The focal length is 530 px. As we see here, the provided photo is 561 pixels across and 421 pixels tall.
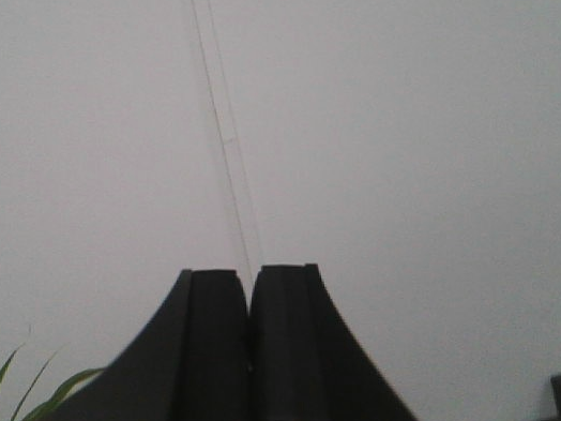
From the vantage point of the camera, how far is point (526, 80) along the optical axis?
0.949m

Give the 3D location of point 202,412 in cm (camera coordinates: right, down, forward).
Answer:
(-1.1, 2.9, 7.8)

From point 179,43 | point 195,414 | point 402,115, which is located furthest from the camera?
point 402,115

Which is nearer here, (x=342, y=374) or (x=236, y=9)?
(x=342, y=374)

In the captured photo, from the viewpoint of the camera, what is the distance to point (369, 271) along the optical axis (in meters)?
0.920

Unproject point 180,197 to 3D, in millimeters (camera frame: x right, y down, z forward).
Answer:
(-168, -21, 878)

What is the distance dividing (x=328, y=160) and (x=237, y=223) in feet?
0.625

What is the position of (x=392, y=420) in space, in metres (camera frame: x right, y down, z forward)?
(0.014, 0.027, 0.072)

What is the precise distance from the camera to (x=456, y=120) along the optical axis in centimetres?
94.2

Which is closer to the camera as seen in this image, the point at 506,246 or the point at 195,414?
the point at 195,414

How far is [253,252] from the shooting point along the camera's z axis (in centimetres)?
89.4

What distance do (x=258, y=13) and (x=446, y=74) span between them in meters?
0.345

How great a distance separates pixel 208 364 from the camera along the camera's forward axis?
0.284ft

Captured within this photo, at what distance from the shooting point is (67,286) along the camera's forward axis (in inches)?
33.57

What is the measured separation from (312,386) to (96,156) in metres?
0.841

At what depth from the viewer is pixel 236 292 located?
0.342 ft

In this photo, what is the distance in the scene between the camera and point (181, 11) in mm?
858

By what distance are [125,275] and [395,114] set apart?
535 millimetres

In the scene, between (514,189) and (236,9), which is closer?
(236,9)

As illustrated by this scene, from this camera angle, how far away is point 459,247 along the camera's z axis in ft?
3.088

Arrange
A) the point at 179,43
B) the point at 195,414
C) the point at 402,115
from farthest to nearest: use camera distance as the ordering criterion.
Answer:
the point at 402,115 → the point at 179,43 → the point at 195,414

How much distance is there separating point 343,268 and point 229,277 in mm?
819
